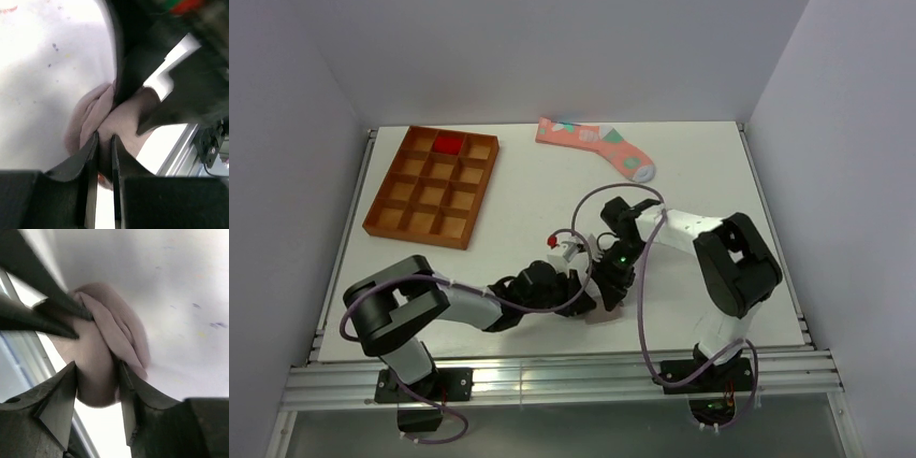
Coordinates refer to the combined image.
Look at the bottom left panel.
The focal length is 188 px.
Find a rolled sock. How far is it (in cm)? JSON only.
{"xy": [94, 343], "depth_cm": 12.6}
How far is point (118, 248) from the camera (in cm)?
11.6
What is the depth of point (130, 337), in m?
0.133
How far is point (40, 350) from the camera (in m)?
0.231
